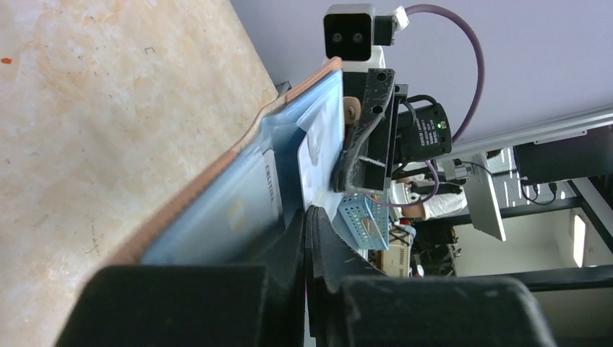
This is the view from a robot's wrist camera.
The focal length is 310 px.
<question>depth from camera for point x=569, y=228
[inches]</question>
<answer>It's 169.1 inches away.</answer>
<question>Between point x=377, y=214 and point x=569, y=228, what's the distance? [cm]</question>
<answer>Estimated: 484.9 centimetres.</answer>
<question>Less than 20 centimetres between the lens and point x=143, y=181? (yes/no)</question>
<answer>No.</answer>
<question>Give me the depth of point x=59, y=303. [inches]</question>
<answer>Maybe 9.4 inches.</answer>
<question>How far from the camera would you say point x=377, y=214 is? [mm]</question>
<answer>Its depth is about 903 millimetres.</answer>
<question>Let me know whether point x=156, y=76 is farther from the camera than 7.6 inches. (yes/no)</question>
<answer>Yes.</answer>
